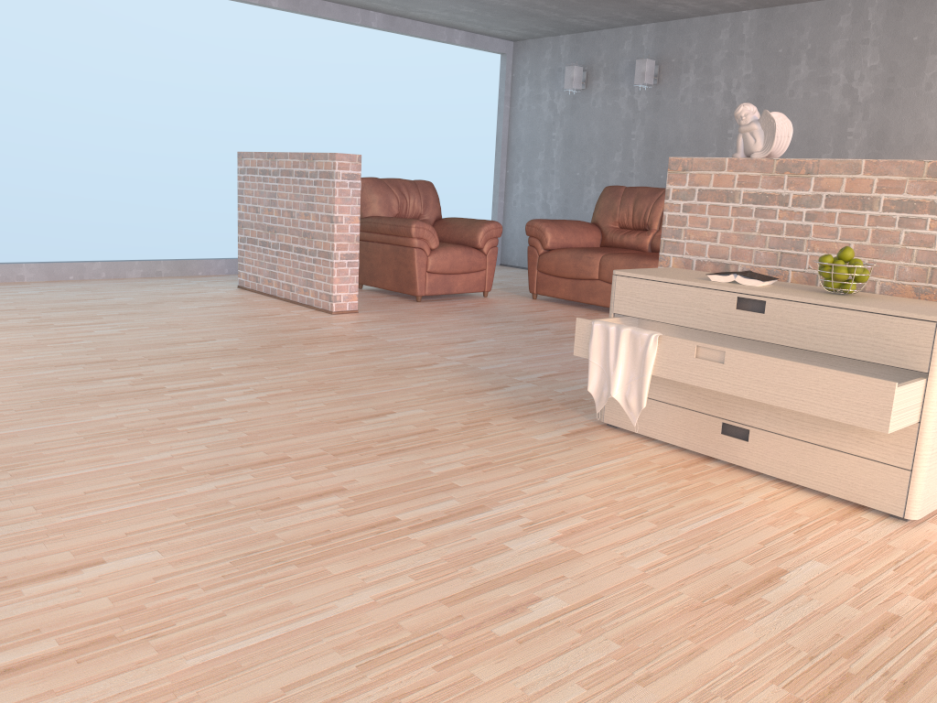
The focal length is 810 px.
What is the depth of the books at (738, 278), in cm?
286.3
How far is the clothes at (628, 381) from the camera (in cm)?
282.8
